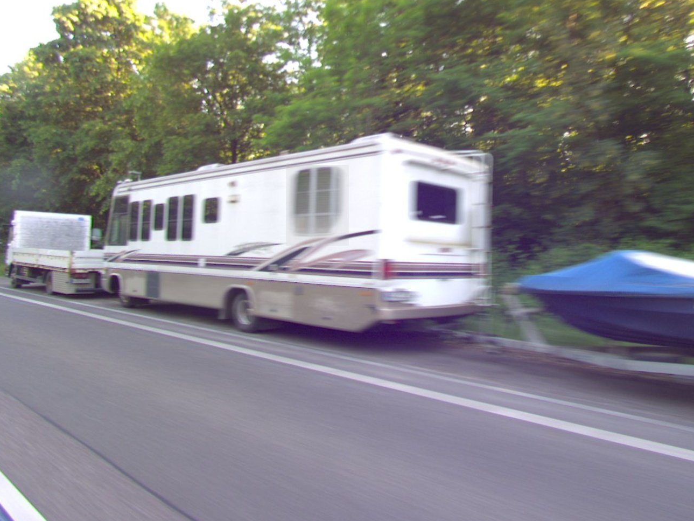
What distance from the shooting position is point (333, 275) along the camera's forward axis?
26.8 feet

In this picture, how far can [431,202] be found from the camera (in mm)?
8298

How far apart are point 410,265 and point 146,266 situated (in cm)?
765

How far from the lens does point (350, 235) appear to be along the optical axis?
7.91 meters

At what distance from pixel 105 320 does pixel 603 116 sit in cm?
1229

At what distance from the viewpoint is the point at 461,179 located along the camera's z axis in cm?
874

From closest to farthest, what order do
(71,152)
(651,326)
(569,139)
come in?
(651,326), (569,139), (71,152)

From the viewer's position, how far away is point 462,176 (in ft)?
28.7

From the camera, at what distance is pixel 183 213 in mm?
11848

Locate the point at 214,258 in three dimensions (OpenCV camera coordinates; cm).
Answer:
(-252, -5, 1070)

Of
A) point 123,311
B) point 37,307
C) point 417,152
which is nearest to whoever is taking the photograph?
point 417,152

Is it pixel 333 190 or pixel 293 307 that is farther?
pixel 293 307

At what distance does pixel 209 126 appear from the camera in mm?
25599

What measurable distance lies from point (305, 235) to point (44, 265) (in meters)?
13.0

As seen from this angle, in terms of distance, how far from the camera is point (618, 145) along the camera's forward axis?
12.0 m

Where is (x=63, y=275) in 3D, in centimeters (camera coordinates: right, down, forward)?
(-836, 40, 1698)

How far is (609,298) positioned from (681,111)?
38.5ft

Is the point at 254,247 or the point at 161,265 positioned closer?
the point at 254,247

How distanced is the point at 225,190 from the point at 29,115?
31.6m

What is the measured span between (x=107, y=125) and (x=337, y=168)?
110 ft

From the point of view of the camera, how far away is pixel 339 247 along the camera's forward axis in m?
8.13

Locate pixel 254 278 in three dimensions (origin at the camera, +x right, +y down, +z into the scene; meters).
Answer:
(-1.60, 0.30, 9.73)

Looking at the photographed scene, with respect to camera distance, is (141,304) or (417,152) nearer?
(417,152)
